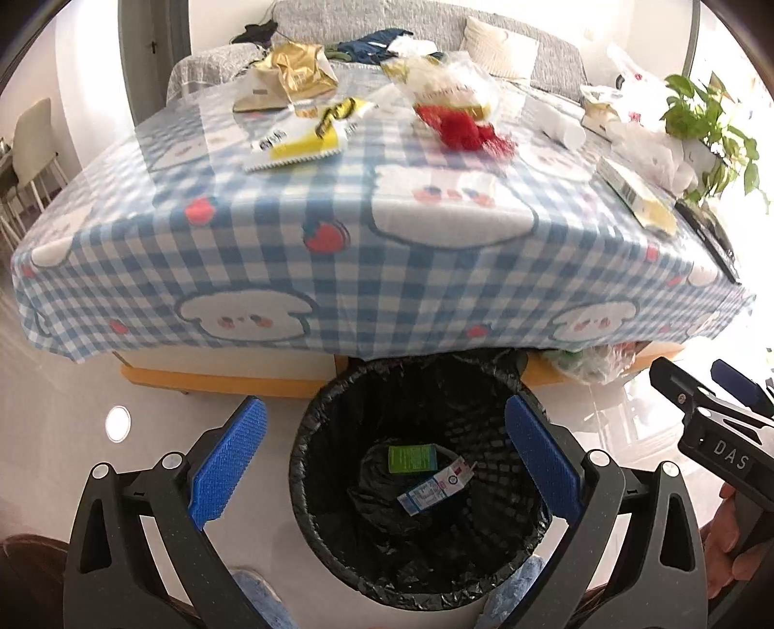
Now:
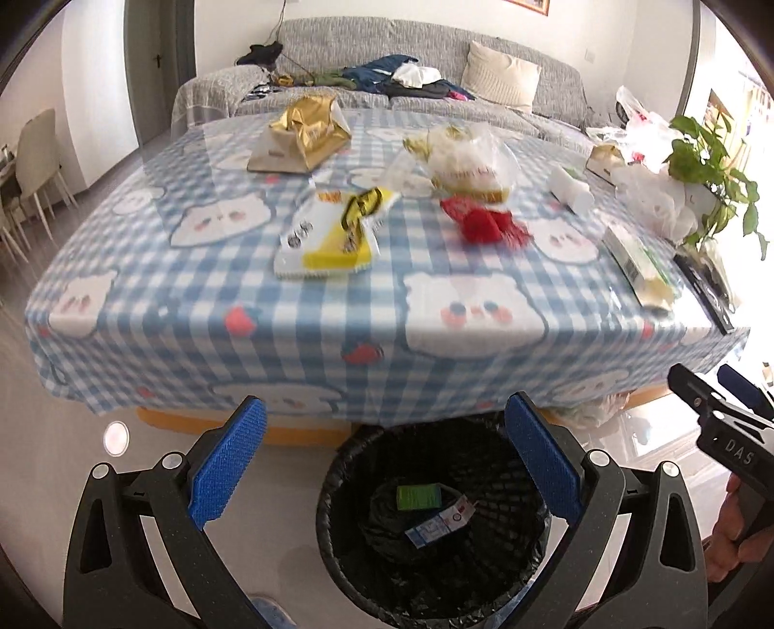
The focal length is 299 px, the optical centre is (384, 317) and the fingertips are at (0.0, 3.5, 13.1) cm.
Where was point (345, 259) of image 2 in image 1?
[310, 144]
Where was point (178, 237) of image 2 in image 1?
[158, 163]
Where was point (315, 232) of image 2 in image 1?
[288, 137]
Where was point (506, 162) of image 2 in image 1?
[486, 83]
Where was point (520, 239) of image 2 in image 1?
[504, 149]
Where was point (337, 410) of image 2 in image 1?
[309, 331]
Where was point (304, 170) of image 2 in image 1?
[287, 104]
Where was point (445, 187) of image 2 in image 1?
[424, 105]
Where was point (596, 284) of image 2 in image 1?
[591, 198]
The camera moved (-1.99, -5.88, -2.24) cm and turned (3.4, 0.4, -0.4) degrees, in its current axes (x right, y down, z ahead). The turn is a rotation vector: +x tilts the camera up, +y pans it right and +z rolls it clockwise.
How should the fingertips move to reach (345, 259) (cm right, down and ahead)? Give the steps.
Same point in image 1: (310, 144)
Lens distortion: too large to triangulate
Depth by eye ~ 18.3 cm
Right of the camera ~ -2.4 cm
Down from the camera ~ -3.7 cm
Offset = (right, down, depth) - fingertips = (-2.4, -3.7, 18.3) - (0.0, 3.5, 13.1) = (-2.4, -7.2, 5.2) cm
Between the fingers? no
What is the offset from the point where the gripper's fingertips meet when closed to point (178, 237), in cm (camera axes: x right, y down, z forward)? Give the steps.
Same point in image 1: (158, 163)
Lens distortion: too large to triangulate
Depth by eye ~ 21.8 cm
Right of the camera ~ -18.9 cm
Down from the camera ~ -7.4 cm
Offset = (right, down, depth) - fingertips = (-18.9, -7.4, 21.8) - (0.0, 3.5, 13.1) = (-18.9, -10.9, 8.7) cm
Between the fingers? no
